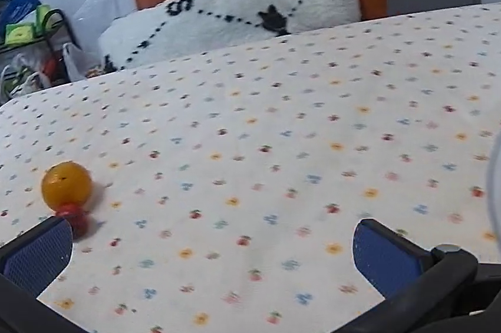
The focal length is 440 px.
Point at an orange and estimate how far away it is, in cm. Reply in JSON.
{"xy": [68, 183], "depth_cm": 30.0}
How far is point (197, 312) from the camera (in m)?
0.218
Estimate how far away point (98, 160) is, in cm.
36.8
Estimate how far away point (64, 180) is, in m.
0.300
